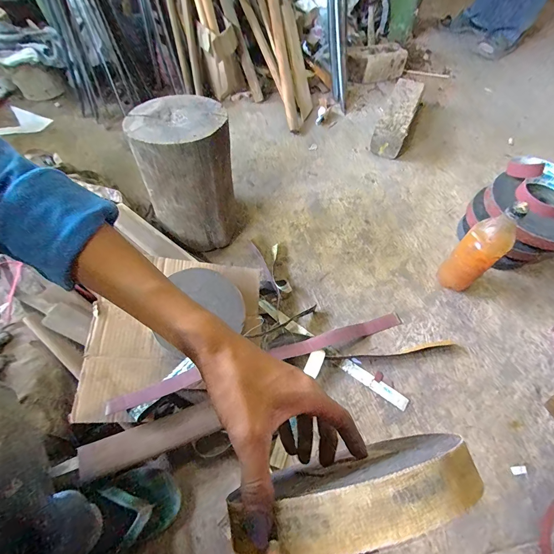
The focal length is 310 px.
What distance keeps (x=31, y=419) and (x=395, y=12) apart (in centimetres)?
191.1

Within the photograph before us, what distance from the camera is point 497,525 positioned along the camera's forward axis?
556mm

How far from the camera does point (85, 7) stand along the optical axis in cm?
111.4

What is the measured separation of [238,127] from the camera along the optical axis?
1.137m

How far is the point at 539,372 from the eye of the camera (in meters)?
0.700

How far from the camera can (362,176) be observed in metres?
1.001

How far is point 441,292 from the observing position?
791 mm

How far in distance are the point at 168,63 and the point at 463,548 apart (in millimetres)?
1645

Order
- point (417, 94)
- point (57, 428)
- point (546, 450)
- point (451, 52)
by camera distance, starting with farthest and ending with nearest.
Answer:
point (451, 52)
point (417, 94)
point (546, 450)
point (57, 428)

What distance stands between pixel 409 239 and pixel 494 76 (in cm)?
111.9

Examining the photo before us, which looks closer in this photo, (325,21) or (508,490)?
(508,490)

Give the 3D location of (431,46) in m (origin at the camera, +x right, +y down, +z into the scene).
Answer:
(0.726, -1.080, 1.466)

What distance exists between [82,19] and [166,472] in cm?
149.5

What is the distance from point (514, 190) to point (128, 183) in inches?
42.15

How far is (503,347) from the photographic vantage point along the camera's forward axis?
72.8 centimetres

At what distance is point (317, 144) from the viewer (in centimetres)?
107.3

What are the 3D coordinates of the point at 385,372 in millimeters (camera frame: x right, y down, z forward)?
(237, 209, 685)

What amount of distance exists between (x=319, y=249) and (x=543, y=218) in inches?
20.64

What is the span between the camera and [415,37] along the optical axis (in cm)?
147.2

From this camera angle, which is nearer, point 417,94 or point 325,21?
point 417,94

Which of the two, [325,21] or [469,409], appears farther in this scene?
[325,21]

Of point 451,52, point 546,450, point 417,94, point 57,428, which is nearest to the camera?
point 57,428

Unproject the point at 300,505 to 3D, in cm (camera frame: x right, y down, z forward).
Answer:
(1.4, 14.0, 19.2)
